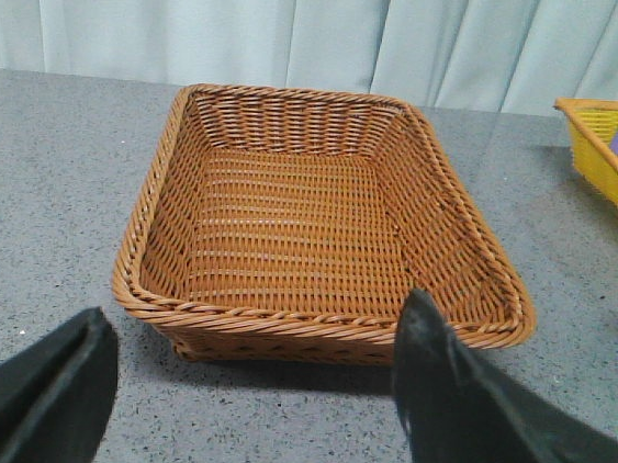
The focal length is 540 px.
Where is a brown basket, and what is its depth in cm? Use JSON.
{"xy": [294, 210], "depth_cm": 48.4}
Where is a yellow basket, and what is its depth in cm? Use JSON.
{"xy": [592, 116], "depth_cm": 60.1}
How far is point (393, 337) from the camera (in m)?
0.29
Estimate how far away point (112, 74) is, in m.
0.73
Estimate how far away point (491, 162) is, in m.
0.63
